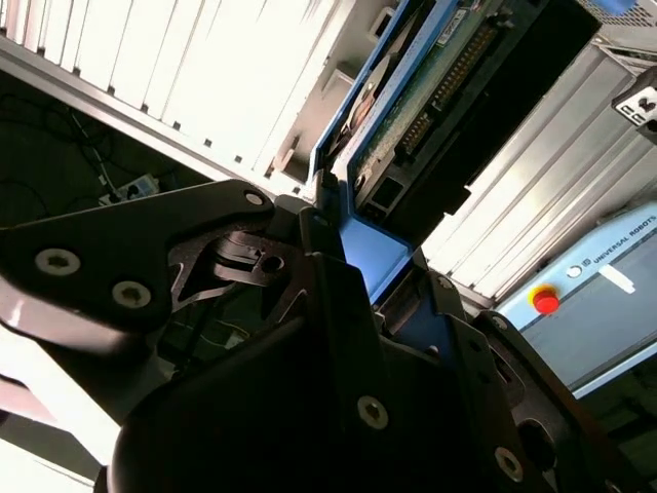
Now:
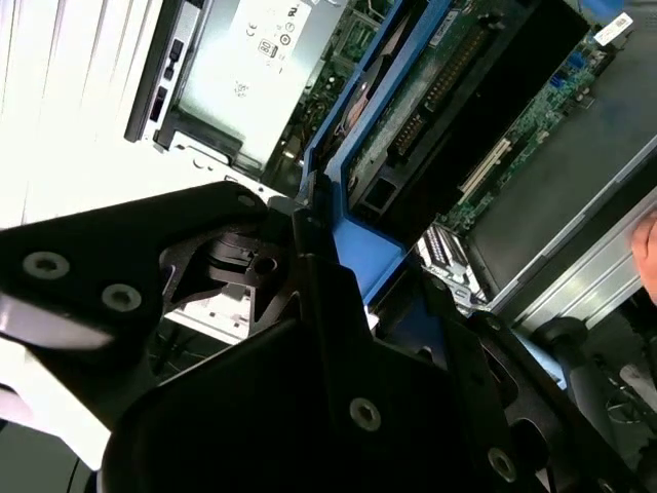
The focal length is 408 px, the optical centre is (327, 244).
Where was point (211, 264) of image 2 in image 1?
on the gripper
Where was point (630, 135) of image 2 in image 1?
out of view
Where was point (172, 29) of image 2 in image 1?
out of view
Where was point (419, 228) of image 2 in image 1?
moved
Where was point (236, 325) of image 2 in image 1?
hidden
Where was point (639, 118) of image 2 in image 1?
out of view
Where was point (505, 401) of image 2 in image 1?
on the gripper
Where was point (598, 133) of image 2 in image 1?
out of view
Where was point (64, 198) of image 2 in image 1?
[168, 38]
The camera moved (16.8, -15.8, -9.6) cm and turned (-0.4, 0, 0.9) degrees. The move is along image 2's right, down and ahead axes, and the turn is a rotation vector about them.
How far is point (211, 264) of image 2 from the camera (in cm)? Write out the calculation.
In image 1: it moves with the camera, so can't triangulate
Depth by eye ≈ 10.4 cm
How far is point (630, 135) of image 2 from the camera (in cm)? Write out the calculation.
In image 1: out of view, so can't triangulate
Depth by eye ≈ 31.3 cm
